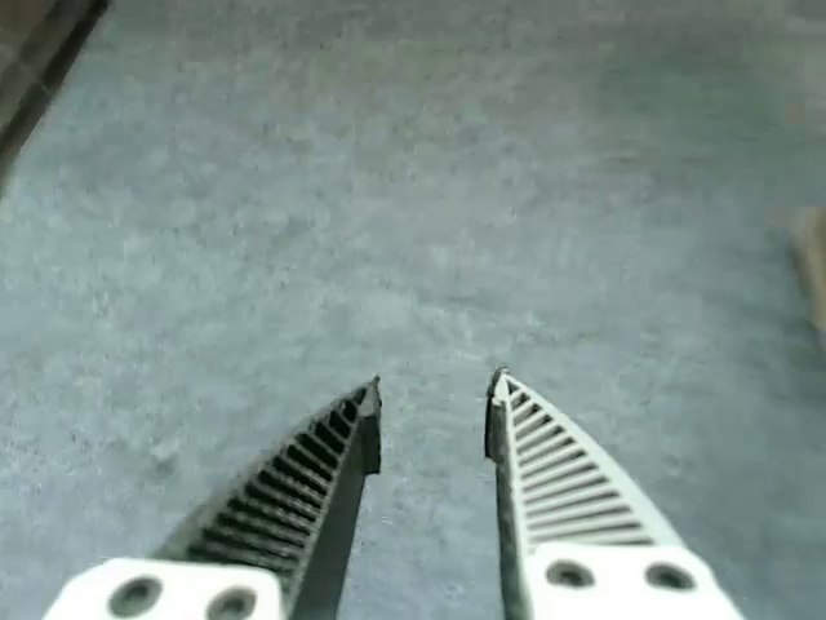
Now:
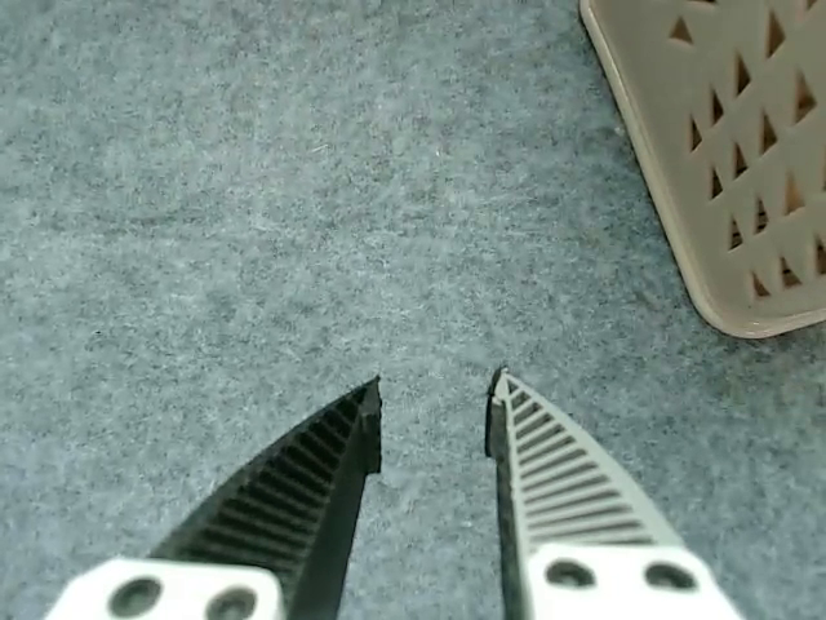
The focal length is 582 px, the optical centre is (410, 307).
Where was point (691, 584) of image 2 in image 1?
on the gripper
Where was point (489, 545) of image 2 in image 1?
hidden
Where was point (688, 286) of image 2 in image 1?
out of view
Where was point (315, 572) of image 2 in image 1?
on the gripper
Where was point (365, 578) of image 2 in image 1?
hidden
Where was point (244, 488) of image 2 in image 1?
on the gripper
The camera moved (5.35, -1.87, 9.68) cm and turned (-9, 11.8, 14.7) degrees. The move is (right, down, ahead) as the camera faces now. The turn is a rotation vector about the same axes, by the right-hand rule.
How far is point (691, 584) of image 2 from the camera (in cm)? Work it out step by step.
Same point in image 1: it moves with the camera, so can't triangulate
Depth: about 7.5 cm
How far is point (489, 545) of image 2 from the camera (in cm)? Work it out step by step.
Same point in image 1: hidden, so can't triangulate
Depth: about 18.5 cm
